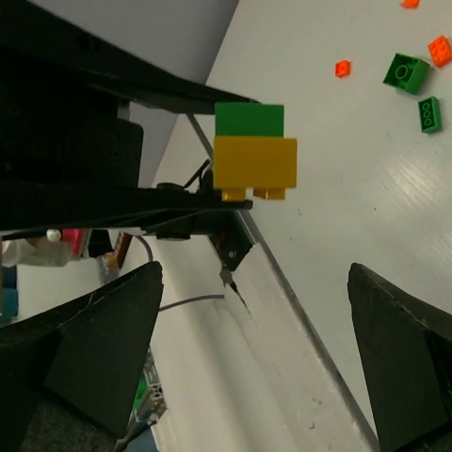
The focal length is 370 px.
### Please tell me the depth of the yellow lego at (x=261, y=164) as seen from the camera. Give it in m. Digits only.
0.140

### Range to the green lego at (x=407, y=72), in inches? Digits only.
14.4

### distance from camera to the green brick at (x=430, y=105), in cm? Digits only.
35.9

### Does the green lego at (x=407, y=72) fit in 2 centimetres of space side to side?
No.

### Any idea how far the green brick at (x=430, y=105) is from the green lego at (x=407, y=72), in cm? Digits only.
4.1

